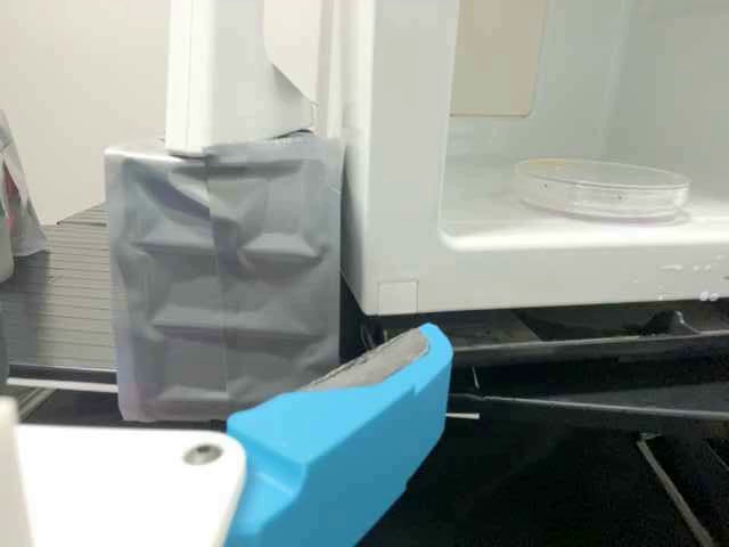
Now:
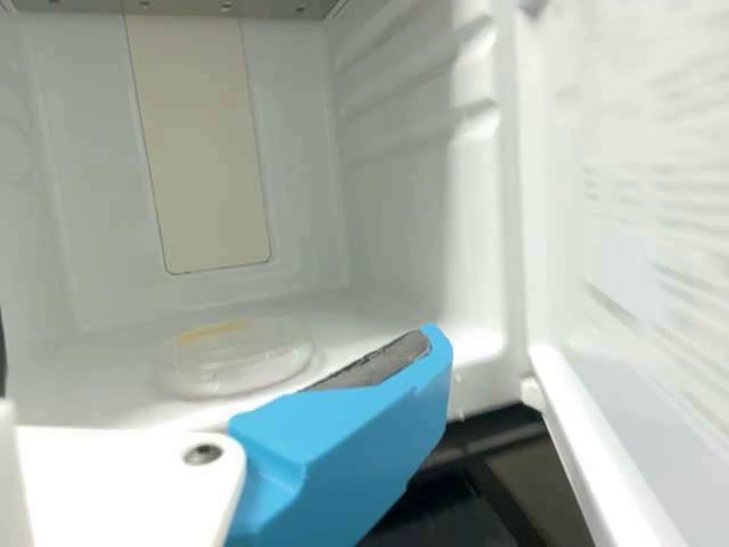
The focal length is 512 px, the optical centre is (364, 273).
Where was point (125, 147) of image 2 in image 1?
out of view
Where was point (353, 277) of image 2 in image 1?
[616, 145]
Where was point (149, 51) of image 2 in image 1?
out of view
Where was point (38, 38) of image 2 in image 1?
out of view
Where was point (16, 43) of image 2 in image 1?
out of view
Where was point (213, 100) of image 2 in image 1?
out of view
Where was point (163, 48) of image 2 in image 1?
out of view
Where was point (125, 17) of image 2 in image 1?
out of view
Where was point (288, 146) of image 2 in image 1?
out of view
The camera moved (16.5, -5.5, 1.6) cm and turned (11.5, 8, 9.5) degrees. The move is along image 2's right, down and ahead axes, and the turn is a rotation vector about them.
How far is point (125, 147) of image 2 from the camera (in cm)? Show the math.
Match in image 1: out of view, so can't triangulate
Depth by eye ≈ 44.7 cm
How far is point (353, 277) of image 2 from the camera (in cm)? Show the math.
Match in image 1: (616, 145)
Lens distortion: small
Corrected for the turn = (616, 145) rotated by (-11.5, -8, -9.5) degrees = (512, 223)
Disparity in x = 512 − 353 = 159 px
Pixels from centre = 512 − 364 = 148 px
Depth = (focal length × move right − pixels from centre × move ahead) ÷ disparity = (512 × 16.5 − 148 × 1.6) ÷ 159 = (8448 − 236.8) ÷ 159 = 8211.2 ÷ 159 = 51.6 cm
